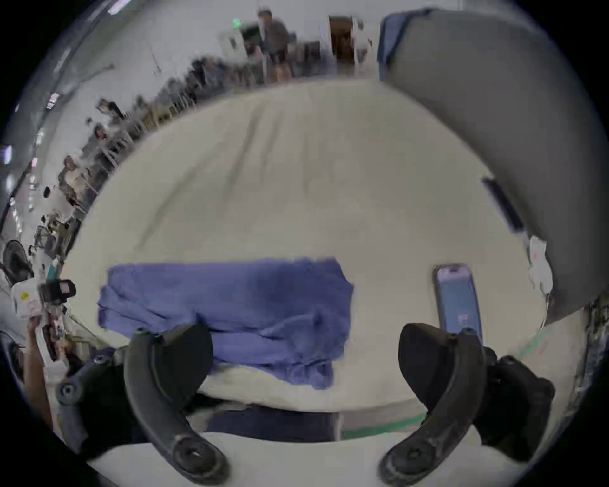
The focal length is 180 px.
Q: If you stretched a string from the point at (326, 333) straight to the point at (337, 245), how long would it be?
(1) 5.0 inches
(2) 8.9 inches
A: (1)
Q: If you stretched a string from the point at (162, 192) straight to the point at (443, 257), how long would it be?
(1) 39.5 inches
(2) 13.3 inches
(3) 19.1 inches
(4) 27.5 inches
A: (4)
Q: If you stretched a string from the point at (188, 217) straight to the point at (216, 152), how long would it be?
(1) 2.2 inches
(2) 6.0 inches
(3) 10.1 inches
(4) 3.6 inches
A: (3)
Q: Figure out whether the point at (326, 333) or the point at (182, 237) is nearer the camera.
(1) the point at (326, 333)
(2) the point at (182, 237)
A: (1)
Q: Quick sanity check: the point at (443, 257) more than 22 inches out from the camera?
(1) Yes
(2) No
A: (2)
Q: What distance separates the point at (188, 217) from the camera?
(1) 13.6 inches
(2) 9.1 inches
(3) 6.1 inches
(4) 4.1 inches
A: (1)
Q: distance from camera to the point at (337, 245)?
(1) 21.5 inches
(2) 10.6 inches
A: (2)
